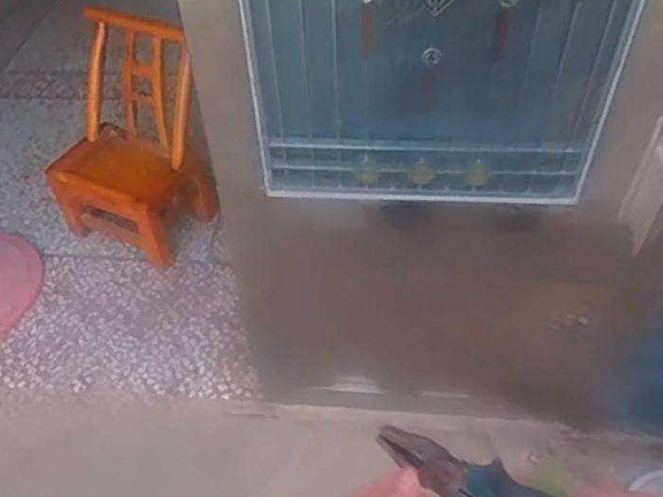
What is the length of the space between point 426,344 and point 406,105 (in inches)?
28.43

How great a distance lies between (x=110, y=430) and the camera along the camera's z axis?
1.53 meters

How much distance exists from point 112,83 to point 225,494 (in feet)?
5.07

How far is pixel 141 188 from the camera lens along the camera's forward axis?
166.8cm

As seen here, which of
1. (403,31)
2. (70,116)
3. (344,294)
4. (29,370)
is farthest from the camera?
(70,116)

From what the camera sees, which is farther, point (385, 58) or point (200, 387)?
point (200, 387)

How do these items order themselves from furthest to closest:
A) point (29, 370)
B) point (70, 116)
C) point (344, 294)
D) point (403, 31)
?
point (70, 116) > point (29, 370) > point (344, 294) > point (403, 31)

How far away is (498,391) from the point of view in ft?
4.86

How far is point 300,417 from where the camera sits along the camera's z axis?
1.51 meters

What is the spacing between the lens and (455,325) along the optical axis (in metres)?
1.45

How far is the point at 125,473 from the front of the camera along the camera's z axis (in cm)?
150.6

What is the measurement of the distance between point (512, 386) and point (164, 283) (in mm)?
948

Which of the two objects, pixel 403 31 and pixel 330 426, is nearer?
pixel 403 31

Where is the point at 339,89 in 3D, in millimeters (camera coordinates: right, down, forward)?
(10, -217, 862)

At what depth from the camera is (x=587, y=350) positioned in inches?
55.80

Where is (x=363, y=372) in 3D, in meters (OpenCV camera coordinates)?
(0.073, 0.287, 1.471)

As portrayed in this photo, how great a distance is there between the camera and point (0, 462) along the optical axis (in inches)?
58.28

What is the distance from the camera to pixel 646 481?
144.1 cm

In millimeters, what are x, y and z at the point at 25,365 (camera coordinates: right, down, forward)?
(-764, 291, 1563)

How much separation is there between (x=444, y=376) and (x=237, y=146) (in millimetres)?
797

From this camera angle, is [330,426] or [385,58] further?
[330,426]

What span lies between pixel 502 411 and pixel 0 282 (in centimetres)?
135.4

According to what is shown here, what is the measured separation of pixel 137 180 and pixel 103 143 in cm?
18.0
